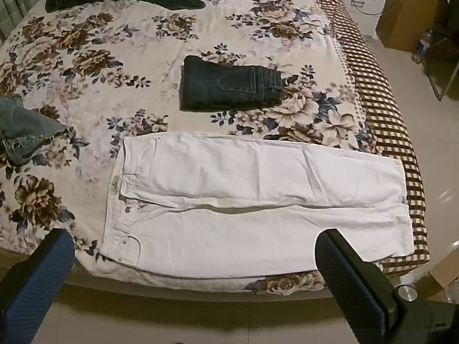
[request] Need the dark green garment at (210, 86)'s length.
[reply] Roughly 12.1 inches.
[request] Which is closer to the camera if you compare the floral bedspread at (101, 67) and the dark green garment at (210, 86)?
[reply] The dark green garment.
